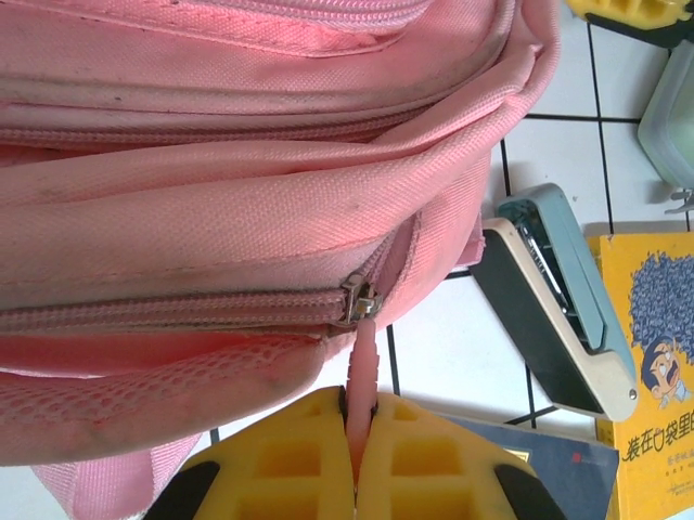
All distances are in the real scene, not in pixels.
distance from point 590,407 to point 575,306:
6.3 cm
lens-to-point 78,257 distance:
10.8 cm
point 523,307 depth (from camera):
24.7 cm
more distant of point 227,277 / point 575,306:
point 575,306
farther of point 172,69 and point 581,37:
point 581,37
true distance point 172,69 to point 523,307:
21.2 cm
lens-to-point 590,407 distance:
25.7 cm
